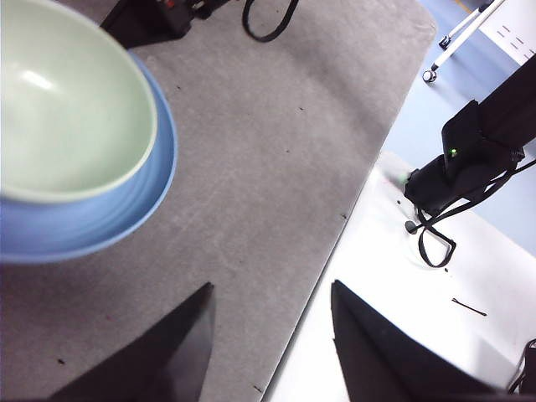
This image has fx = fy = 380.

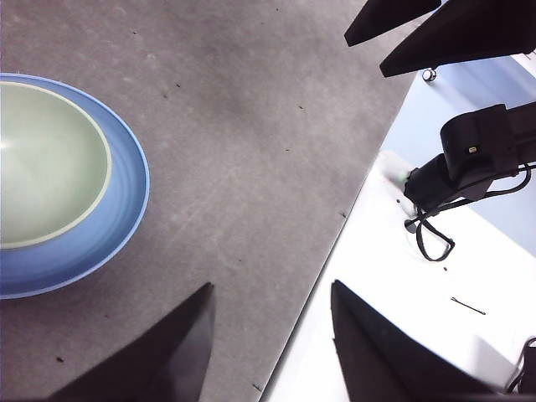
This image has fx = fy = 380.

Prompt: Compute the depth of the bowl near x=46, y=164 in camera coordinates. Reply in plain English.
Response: Roughly 30.5 centimetres from the viewpoint.

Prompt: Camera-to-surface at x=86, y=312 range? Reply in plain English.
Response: The depth is 30.4 centimetres.

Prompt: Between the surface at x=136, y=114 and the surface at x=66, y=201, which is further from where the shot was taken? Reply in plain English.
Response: The surface at x=136, y=114, it's more distant.

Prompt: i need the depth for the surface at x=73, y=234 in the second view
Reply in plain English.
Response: I'd say 29.3 centimetres.

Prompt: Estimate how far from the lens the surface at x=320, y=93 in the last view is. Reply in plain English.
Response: Looks like 55.1 centimetres.

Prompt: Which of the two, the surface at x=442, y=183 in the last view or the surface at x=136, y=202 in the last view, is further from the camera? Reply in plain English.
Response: the surface at x=442, y=183 in the last view

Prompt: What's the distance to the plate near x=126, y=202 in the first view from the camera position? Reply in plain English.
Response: 31.1 centimetres from the camera.

